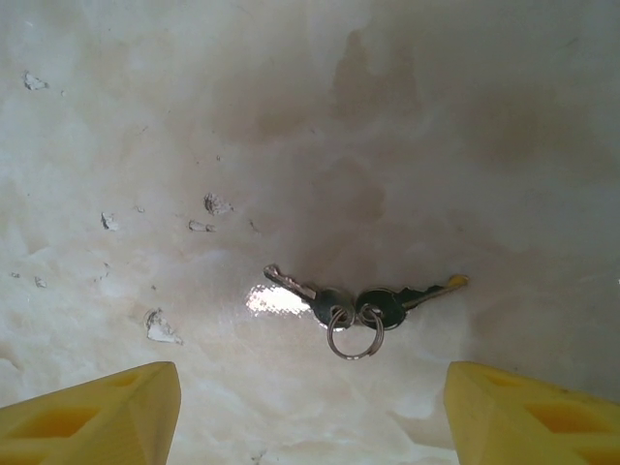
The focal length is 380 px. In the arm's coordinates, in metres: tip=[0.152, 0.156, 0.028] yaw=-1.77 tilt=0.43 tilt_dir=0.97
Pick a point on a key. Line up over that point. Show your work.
Key: at (325, 300)
Spot straight below the gripper: (339, 338)
Gap right in the picture ≈ -0.005 m
Gap up in the picture ≈ 0.012 m
Picture right, in the arm's axes = (cos(yaw), sin(yaw)) = (cos(-1.77), sin(-1.77)) = (-0.198, -0.980)
Picture up, in the arm's axes = (-sin(yaw), cos(yaw)) = (0.980, -0.198)
Move = gap right × picture right + gap up × picture up = -0.005 × (-0.198, -0.980) + 0.012 × (0.980, -0.198) = (0.013, 0.003) m
Target = tip + move = (0.152, 0.156) + (0.013, 0.003) = (0.165, 0.159) m
Distance to move = √(0.013² + 0.003²) = 0.013 m
Already lined up (within 0.02 m)? 0.013 < 0.02, so yes
